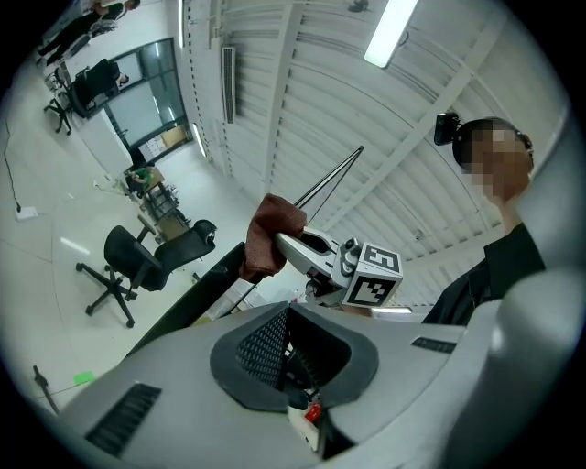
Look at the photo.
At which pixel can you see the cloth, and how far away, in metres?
(270, 233), 0.2 metres
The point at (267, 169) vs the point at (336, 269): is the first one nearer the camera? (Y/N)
N
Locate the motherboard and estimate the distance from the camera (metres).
no motherboard visible
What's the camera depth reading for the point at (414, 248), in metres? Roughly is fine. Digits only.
1.7
